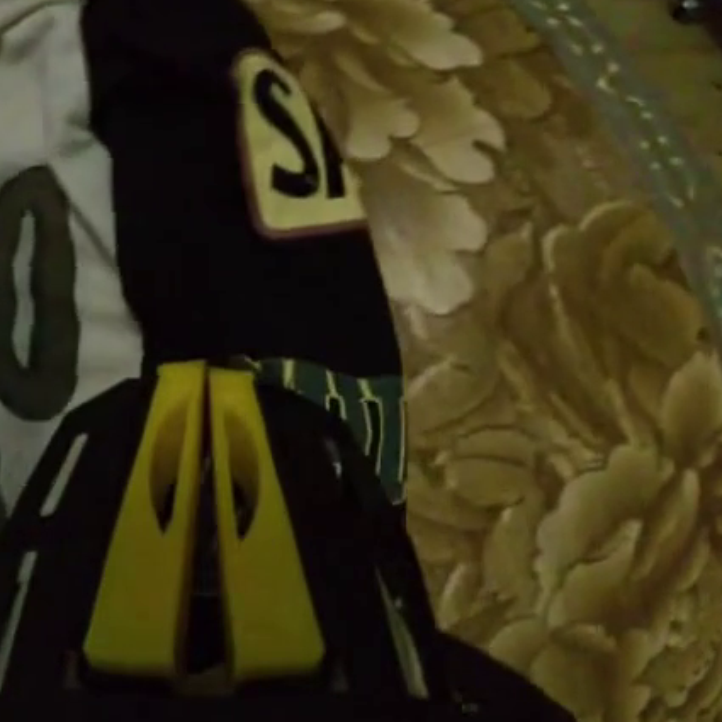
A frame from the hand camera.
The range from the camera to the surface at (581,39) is 30.8 cm.
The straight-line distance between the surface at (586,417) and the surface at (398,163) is 14.9 cm.
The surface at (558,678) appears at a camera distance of 20.3 cm.
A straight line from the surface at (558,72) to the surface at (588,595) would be 30.3 cm long.
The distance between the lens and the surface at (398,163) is 22.4 cm.
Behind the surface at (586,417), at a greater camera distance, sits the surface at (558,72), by 5.4 cm.
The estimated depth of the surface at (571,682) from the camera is 20.5 cm.
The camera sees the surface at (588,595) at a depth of 21.1 cm.
